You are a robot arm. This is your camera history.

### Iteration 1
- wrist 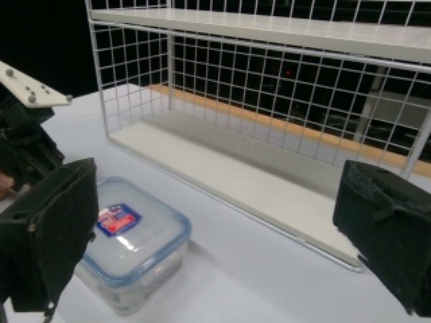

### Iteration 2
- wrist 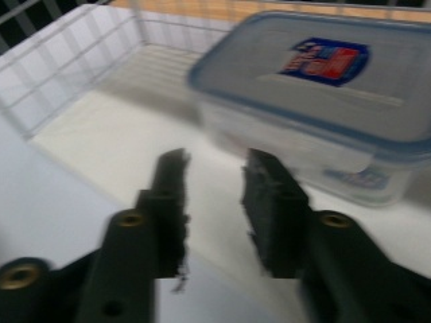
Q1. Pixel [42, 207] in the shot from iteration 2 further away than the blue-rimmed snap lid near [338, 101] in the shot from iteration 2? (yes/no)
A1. yes

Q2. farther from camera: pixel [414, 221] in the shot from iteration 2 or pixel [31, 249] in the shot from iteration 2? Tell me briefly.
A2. Pixel [31, 249] in the shot from iteration 2 is the more distant one.

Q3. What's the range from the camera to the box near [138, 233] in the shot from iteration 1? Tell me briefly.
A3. 24.1 cm or so.

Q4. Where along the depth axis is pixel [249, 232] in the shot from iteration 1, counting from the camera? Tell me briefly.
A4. Close to 32.5 cm.

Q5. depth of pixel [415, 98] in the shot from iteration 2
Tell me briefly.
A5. Looks like 12.8 cm.

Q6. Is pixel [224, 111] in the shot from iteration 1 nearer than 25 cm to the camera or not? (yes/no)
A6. no

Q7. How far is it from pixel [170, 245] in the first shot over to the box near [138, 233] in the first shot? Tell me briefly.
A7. That's roughly 3.0 cm.

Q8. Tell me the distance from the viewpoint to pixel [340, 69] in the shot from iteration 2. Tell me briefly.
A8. 14.7 cm.

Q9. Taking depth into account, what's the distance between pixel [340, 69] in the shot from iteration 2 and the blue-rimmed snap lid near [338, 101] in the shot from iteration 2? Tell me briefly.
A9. Straight line: 2.4 cm.

